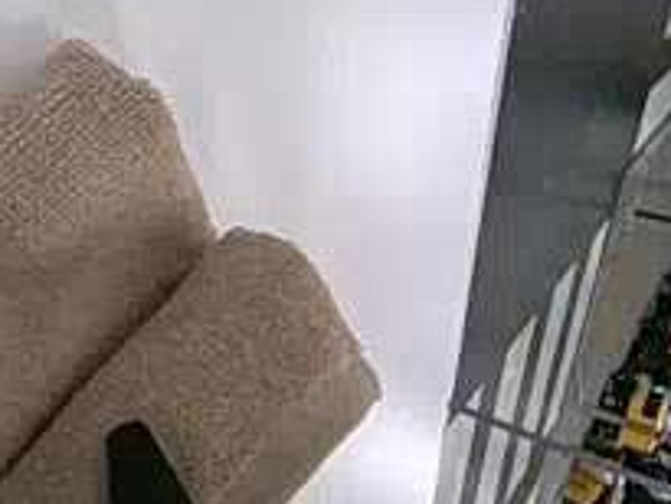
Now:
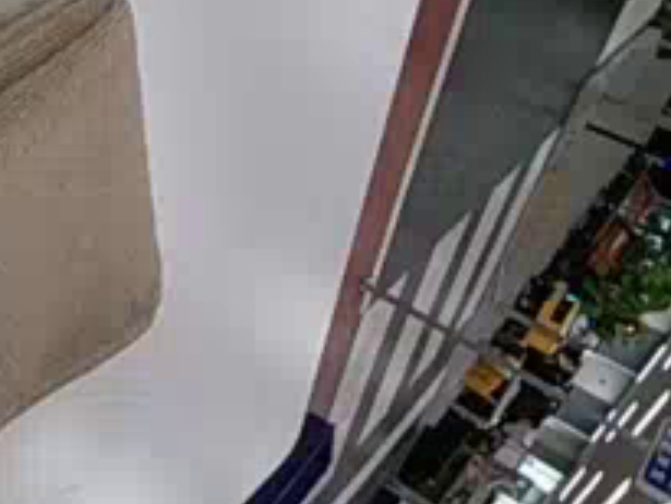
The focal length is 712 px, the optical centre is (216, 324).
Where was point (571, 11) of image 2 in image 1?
[596, 107]
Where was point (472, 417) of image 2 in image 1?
out of view
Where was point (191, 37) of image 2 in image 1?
[277, 96]
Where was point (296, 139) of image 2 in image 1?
[394, 217]
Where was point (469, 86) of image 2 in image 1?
[512, 190]
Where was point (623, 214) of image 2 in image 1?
out of view
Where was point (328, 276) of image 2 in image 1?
[438, 378]
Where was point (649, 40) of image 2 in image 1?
out of view
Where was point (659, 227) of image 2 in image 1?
out of view
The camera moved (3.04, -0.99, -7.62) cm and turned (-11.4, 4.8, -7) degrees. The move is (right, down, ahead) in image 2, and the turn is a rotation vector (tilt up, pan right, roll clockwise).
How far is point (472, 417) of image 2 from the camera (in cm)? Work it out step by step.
In image 1: out of view, so can't triangulate
Estimated depth ~ 887.8 cm
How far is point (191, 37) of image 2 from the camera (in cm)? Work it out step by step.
In image 1: (277, 96)
Lens distortion: small
Corrected for the turn = (277, 96) rotated by (11.4, -4.8, 7) degrees = (259, -64)
Parallax in y = -64 - 37 = -101 px
Pixels from centre = -64 - 324 = -388 px
Depth = (focal length * move down - pixels from centre * move ahead) / parallax = (712 * (-0.99) - (-388) * (-7.62)) / (-101) = (-704.88 - 2956.56) / (-101) = -3661.44 / (-101) = 36.3 cm
